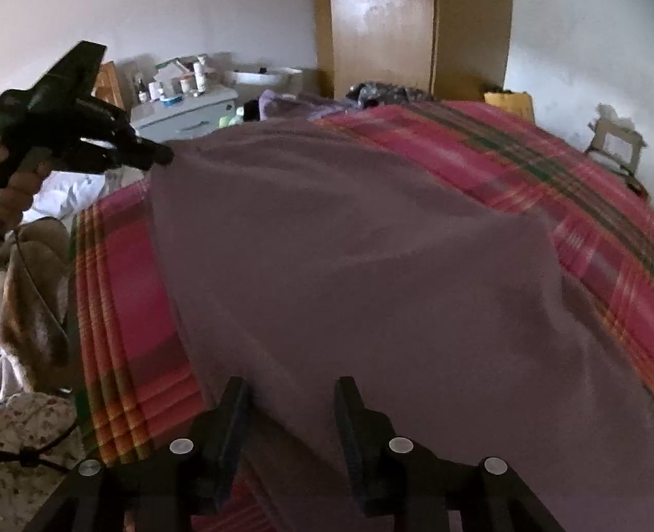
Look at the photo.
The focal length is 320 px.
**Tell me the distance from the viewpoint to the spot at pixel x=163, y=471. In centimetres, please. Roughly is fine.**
6 cm.

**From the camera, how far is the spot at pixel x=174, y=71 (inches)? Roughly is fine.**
43 in.

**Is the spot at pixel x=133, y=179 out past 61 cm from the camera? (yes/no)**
Yes.

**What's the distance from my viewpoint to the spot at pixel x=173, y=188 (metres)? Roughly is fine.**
0.22 m.

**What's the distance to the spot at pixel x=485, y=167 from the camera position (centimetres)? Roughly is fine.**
30 cm.

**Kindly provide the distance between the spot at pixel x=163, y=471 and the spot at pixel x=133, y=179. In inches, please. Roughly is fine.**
42 in.

